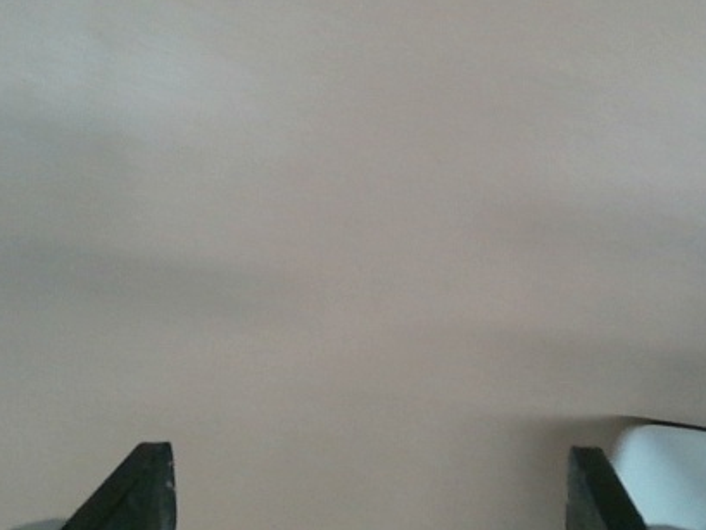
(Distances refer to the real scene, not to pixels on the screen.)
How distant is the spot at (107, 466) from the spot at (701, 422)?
35.8 cm.
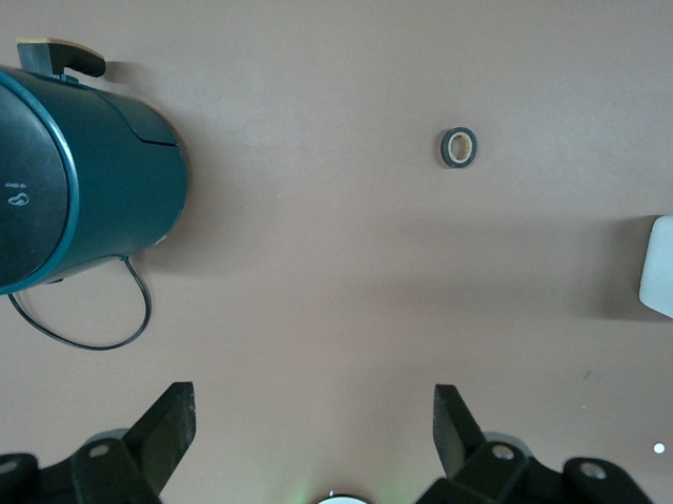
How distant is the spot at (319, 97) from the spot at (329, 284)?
27.8 cm.
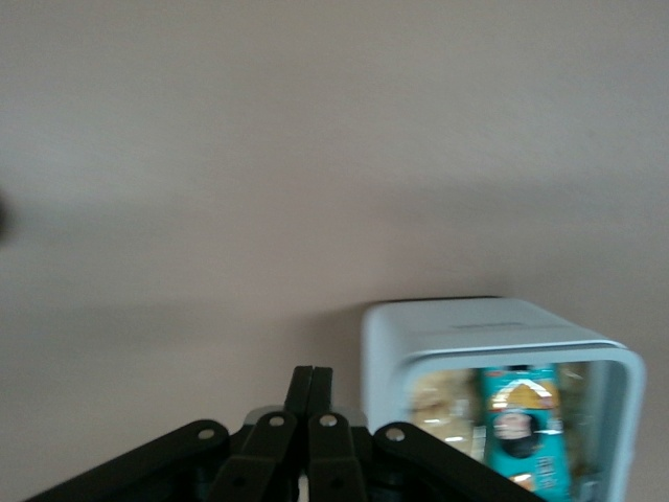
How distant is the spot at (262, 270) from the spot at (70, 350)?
16.7 cm.
